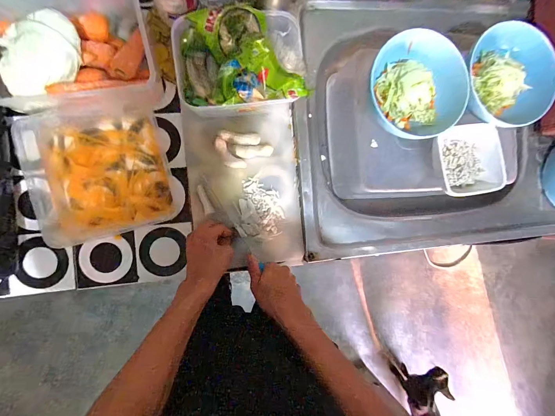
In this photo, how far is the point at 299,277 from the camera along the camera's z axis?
140.6cm

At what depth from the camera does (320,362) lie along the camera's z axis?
36.8 centimetres

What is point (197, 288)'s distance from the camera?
1.309 ft

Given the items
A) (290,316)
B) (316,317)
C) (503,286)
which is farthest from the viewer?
(503,286)

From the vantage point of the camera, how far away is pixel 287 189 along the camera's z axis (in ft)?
1.703

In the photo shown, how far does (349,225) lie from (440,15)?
0.437 m

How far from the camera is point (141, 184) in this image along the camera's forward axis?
0.472 meters

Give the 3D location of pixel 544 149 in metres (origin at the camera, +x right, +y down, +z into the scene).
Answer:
(0.543, -0.120, 0.562)

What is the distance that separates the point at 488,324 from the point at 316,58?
1701mm

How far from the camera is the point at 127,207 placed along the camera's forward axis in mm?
475

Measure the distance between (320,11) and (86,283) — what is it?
2.131ft

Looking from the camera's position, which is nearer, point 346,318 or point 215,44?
point 215,44

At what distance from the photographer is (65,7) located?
17.84 inches

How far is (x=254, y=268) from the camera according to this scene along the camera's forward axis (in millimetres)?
470

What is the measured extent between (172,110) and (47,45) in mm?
180

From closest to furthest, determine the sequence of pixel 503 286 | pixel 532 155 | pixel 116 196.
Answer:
pixel 116 196 < pixel 532 155 < pixel 503 286

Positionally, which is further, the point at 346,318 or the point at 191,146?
the point at 346,318

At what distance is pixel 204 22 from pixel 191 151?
204 mm

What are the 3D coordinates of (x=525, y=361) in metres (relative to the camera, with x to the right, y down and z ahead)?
(1.359, 0.840, 1.512)

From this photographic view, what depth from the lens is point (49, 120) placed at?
45.1 centimetres

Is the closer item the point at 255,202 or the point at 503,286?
the point at 255,202

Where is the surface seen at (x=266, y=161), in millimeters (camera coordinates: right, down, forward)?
(-20, -85, 509)

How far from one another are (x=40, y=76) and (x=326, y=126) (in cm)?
49.3
